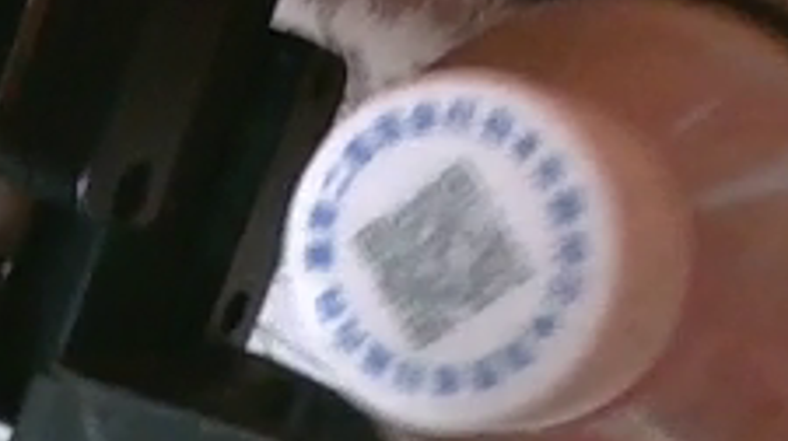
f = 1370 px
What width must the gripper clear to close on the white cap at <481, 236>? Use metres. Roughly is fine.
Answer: 0.03
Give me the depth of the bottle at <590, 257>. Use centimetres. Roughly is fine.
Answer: 10
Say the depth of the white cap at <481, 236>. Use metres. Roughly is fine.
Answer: 0.11
